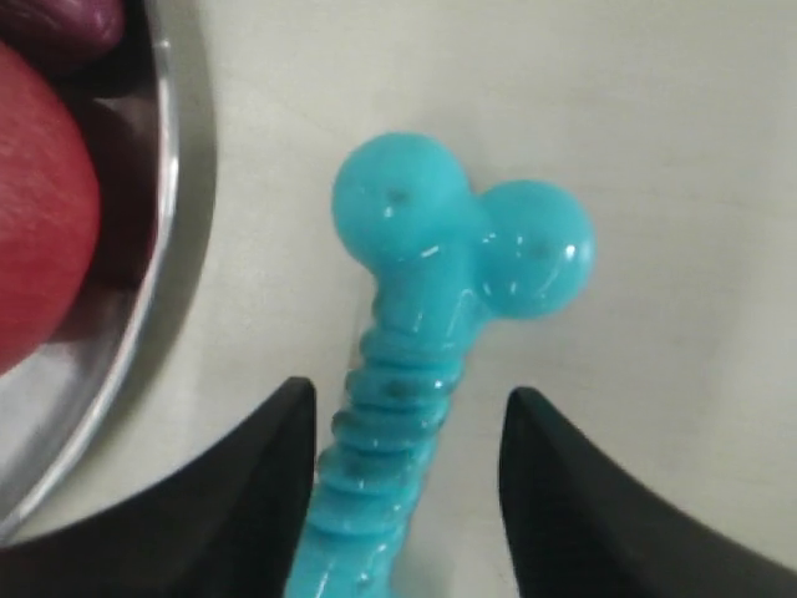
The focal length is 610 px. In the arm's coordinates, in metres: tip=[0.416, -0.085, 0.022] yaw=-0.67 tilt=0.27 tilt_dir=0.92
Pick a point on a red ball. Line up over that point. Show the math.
Red ball: at (37, 212)
Where the gripper would land: (404, 434)
Error right in the picture: about -0.062 m
Error up in the picture: about 0.044 m
Picture right, in the arm's axes = (cos(yaw), sin(yaw)) = (cos(-0.67), sin(-0.67)) = (0.784, -0.621)
Picture up, in the arm's axes = (-sin(yaw), cos(yaw)) = (0.621, 0.784)
Move = error right * picture right + error up * picture up = -0.062 * (0.784, -0.621) + 0.044 * (0.621, 0.784) = (-0.021, 0.073) m
Goal = tip + move = (0.416, -0.085) + (-0.021, 0.073) = (0.395, -0.012) m
Distance to move = sqrt((-0.021)^2 + 0.073^2) = 0.076 m
Lined up before moving (within 0.02 m)? 0.076 >= 0.02, so no
